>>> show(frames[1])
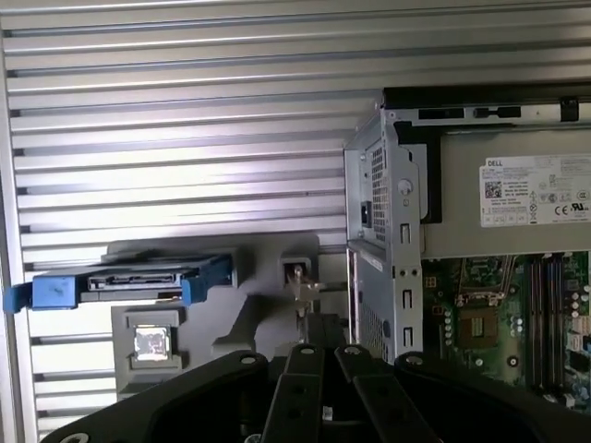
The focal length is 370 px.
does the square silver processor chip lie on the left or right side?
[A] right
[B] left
[B]
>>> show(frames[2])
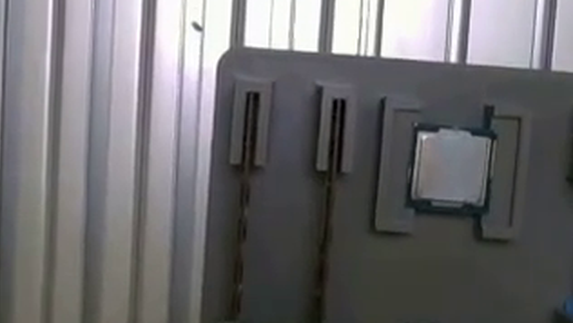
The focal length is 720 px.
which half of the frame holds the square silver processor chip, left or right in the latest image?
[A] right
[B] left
[A]
